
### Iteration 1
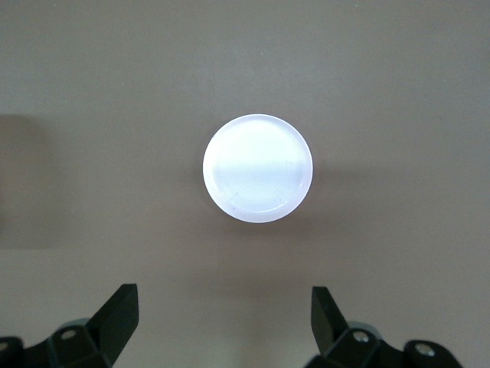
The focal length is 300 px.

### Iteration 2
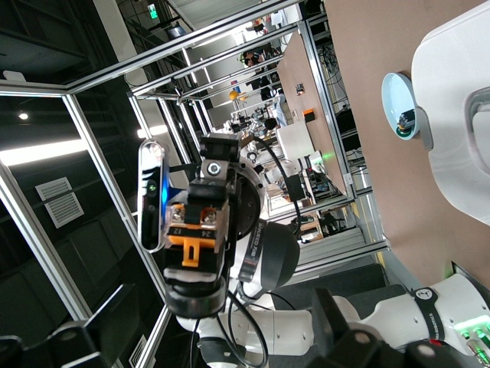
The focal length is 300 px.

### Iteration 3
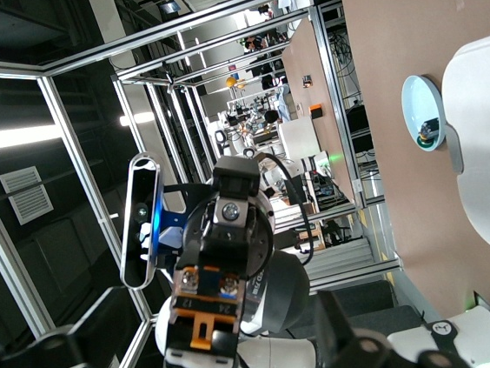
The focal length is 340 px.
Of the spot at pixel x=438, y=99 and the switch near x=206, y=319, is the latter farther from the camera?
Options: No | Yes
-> No
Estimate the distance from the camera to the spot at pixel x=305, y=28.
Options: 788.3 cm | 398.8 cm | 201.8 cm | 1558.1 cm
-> 201.8 cm
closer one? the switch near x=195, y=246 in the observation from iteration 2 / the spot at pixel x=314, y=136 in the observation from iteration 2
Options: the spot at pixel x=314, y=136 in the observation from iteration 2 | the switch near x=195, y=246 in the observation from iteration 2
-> the switch near x=195, y=246 in the observation from iteration 2
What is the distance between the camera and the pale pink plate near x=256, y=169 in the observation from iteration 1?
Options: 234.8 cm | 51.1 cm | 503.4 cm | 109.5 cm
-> 51.1 cm
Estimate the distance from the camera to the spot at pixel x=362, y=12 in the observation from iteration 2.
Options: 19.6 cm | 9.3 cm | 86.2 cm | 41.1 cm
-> 86.2 cm
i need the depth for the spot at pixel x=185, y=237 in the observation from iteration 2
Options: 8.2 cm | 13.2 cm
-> 13.2 cm
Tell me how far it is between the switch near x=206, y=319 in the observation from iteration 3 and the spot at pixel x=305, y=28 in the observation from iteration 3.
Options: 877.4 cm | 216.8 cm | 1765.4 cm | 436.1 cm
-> 216.8 cm
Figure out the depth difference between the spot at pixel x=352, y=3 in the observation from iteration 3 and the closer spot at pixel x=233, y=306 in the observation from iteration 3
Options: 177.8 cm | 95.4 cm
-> 95.4 cm
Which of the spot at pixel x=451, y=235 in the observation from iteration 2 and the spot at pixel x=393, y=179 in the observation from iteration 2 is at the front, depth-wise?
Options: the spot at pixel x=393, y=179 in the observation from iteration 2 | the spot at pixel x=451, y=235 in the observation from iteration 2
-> the spot at pixel x=451, y=235 in the observation from iteration 2
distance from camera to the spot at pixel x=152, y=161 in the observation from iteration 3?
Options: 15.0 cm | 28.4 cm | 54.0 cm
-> 28.4 cm
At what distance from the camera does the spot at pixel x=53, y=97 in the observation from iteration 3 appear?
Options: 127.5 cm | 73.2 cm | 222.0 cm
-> 127.5 cm
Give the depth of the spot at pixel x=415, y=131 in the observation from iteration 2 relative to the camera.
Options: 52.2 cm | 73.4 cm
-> 73.4 cm
